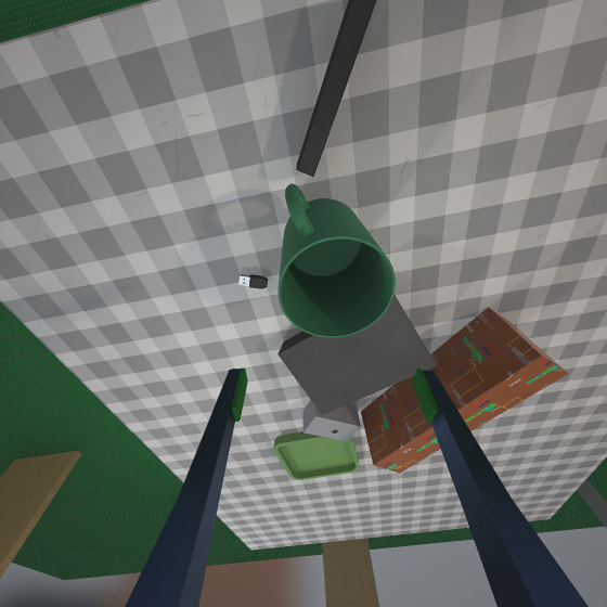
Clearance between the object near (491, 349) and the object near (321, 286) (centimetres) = 19.0
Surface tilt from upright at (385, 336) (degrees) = 72
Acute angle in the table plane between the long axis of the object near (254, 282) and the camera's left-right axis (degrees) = 10
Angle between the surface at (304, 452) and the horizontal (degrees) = 0
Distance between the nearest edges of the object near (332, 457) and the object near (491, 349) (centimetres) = 4.9
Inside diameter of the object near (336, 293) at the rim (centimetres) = 8.0
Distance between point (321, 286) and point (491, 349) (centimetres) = 21.8
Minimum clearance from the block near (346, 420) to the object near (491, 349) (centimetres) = 1.5
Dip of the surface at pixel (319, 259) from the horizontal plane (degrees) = 0
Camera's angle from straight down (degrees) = 34
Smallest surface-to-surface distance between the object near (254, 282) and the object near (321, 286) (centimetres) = 3.5
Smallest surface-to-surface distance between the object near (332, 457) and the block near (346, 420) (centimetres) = 1.5
